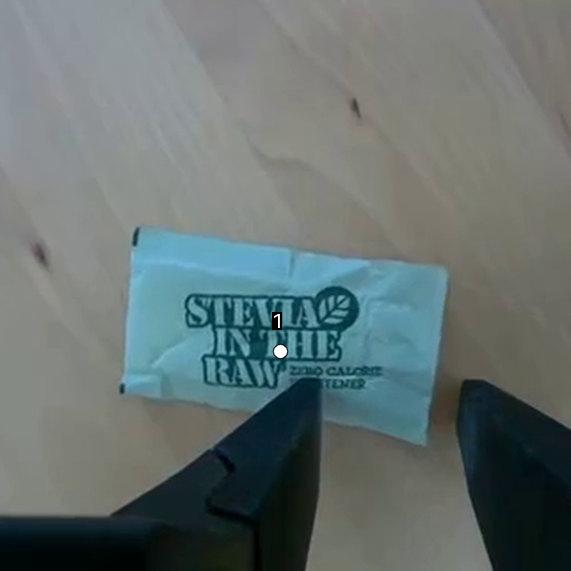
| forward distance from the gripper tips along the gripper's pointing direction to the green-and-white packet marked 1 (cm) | 0.6 |
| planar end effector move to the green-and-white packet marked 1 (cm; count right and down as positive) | (-1.8, -0.8) |
